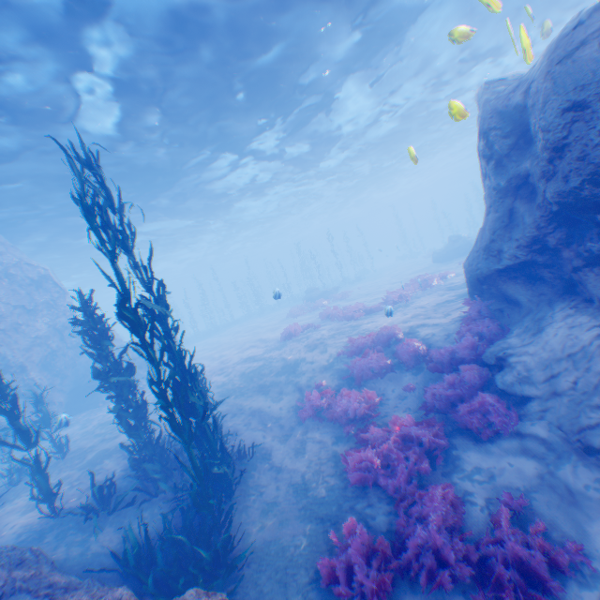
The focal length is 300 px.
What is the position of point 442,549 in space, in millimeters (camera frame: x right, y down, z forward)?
(2267, 3962, 4758)

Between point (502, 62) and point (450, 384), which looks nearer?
point (450, 384)

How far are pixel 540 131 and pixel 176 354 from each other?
928 centimetres

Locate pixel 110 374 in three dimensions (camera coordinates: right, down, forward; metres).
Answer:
(-5.17, 2.03, 8.16)

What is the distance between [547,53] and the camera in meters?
6.14

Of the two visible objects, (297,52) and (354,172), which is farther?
(354,172)

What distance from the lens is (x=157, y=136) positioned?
15.6m

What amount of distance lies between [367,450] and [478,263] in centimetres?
638

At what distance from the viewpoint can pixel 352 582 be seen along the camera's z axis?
463cm

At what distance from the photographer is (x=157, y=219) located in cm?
2795

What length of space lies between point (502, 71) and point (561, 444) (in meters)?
28.0

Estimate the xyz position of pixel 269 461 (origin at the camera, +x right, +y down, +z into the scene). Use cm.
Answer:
(-88, 465, 862)

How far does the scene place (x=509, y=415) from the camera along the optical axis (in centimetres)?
657

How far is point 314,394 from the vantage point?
10367 millimetres

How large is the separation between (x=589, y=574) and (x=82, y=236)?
32565 mm

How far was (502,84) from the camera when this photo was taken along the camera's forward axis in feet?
26.6

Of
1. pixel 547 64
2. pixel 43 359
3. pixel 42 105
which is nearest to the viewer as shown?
pixel 547 64

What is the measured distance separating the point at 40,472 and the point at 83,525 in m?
1.65

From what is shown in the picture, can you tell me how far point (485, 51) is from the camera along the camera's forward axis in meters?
18.7

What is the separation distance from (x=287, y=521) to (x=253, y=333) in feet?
66.3

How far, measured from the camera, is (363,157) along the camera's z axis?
31.4m

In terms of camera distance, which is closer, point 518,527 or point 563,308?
point 518,527

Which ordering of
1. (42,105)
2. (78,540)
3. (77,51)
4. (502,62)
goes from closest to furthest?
(78,540), (77,51), (42,105), (502,62)
